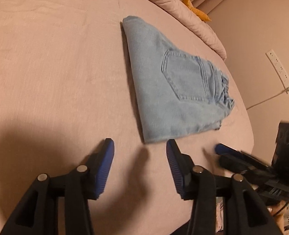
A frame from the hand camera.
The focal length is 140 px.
**Question:** Depth-wise, how much farther is the pants @ column 173, row 79 than the pink bed sheet @ column 39, row 60 in centimeters? Number only.
**Answer:** 9.6

**Question:** What's the depth of the rumpled pink duvet @ column 175, row 6 in this frame in centimeters? Number only.
**Answer:** 46.8

**Question:** I need the actual distance from the pants @ column 173, row 79 to the rumpled pink duvet @ column 175, row 6, not the on-screen one. Use centimeters. Number only.
**Answer:** 52.5

**Question:** What's the depth of the point at column 115, row 56 in this frame in centimeters? Number only.
**Answer:** 18.2

**Question:** Which is closer: the point at column 140, row 214, the point at column 211, row 135?
**Answer:** point at column 140, row 214

